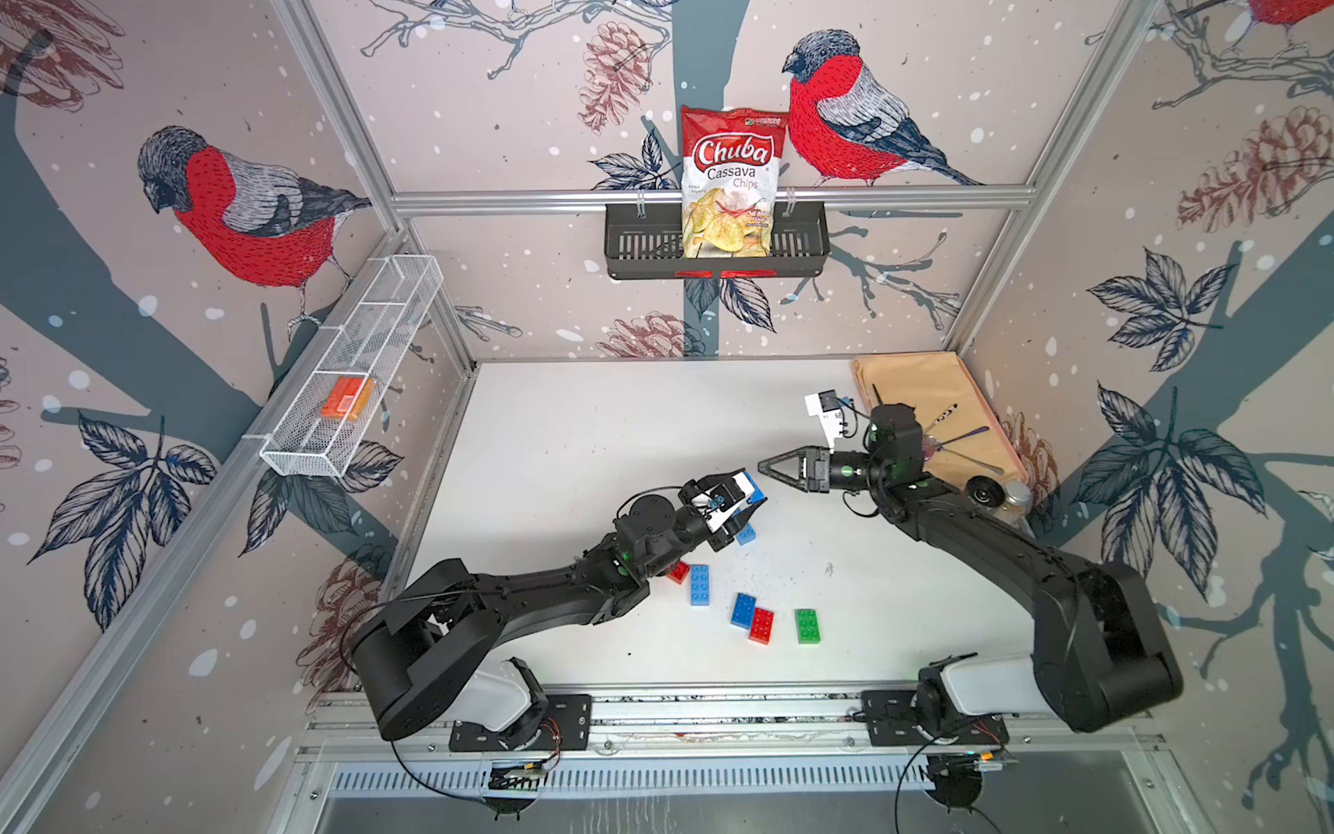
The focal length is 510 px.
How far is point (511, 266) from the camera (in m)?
1.094
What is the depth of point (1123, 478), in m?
0.789
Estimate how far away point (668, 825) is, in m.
0.671
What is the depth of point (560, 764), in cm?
71.6
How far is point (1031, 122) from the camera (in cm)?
86.7
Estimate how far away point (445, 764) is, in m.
0.716
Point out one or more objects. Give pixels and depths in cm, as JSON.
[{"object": "blue small lego brick", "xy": [744, 606], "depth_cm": 84.1}, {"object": "green lego brick", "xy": [807, 631], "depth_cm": 81.5}, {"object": "silver spoon", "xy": [932, 443], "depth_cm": 105.6}, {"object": "orange block in basket", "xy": [347, 399], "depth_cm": 72.2}, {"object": "white wire basket", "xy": [315, 420], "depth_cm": 71.9}, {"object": "silver lid shaker", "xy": [1018, 493], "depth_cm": 86.8}]
